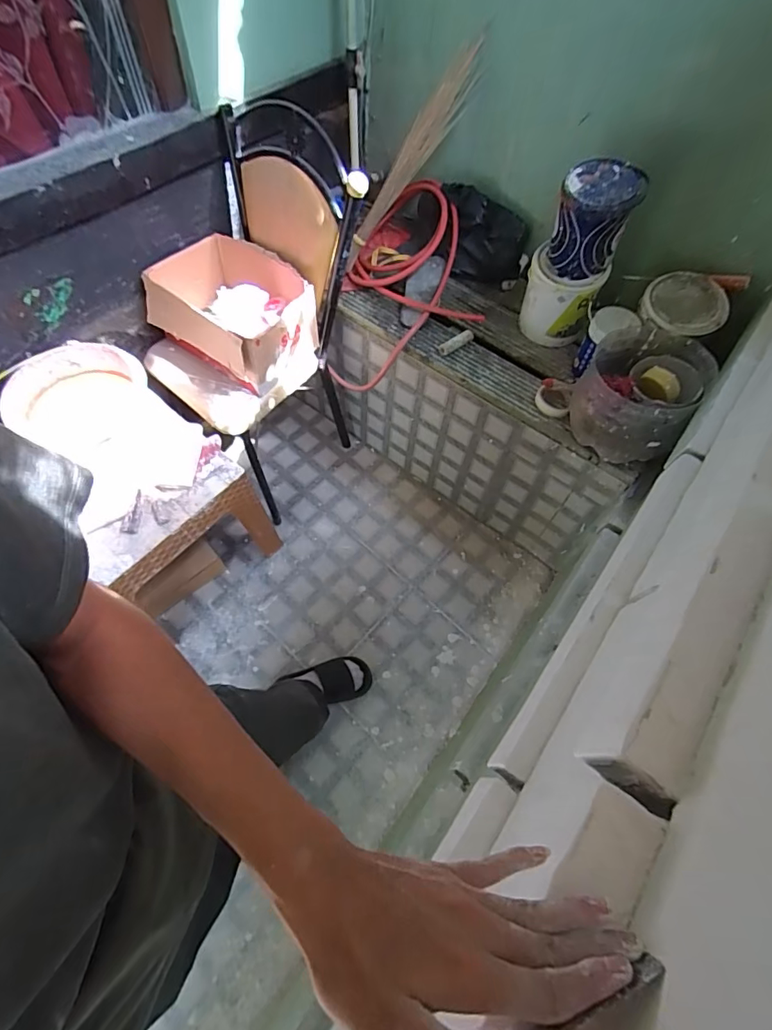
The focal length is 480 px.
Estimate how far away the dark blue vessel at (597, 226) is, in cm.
105.1
